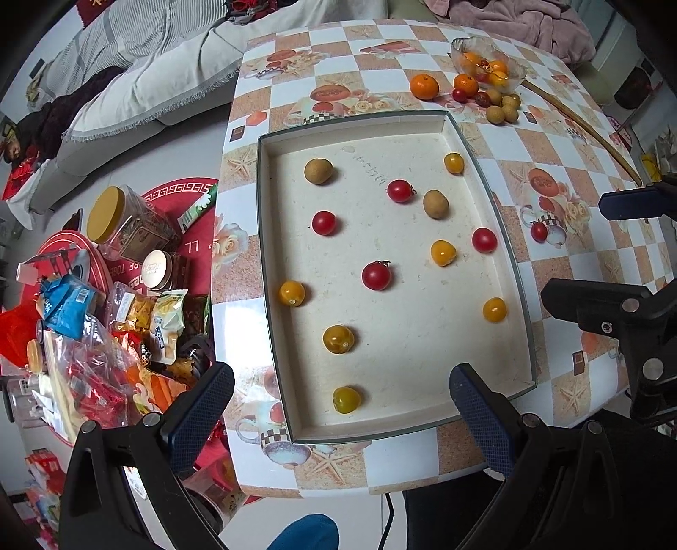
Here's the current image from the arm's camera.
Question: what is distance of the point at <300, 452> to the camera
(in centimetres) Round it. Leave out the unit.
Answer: 20

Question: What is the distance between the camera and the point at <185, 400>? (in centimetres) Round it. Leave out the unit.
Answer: 8

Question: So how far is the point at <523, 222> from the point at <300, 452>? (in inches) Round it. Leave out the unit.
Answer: 13

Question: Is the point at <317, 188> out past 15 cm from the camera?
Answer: Yes.

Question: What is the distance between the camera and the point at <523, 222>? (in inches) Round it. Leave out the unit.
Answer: 9

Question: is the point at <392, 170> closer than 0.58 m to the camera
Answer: Yes.

